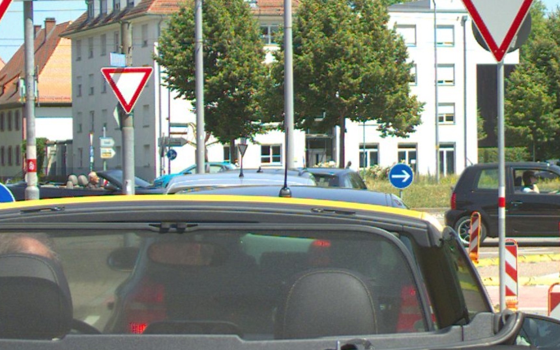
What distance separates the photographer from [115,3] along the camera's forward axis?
25.5 metres

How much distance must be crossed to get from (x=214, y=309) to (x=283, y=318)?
0.15 m

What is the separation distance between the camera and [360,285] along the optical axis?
4.64 m

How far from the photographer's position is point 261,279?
4.63 metres

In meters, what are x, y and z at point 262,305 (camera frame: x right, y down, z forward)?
(-0.04, 0.27, 4.65)

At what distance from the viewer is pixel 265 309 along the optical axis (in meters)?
4.64

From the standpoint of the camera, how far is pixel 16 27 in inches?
840

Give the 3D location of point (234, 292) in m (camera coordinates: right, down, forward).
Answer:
(-0.09, 0.24, 4.64)

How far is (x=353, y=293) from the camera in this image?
464 cm

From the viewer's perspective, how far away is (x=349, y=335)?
4.63 metres

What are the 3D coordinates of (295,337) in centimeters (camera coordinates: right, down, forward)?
(3, 34, 464)

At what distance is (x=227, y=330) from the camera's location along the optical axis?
15.2ft

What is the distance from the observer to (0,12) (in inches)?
839
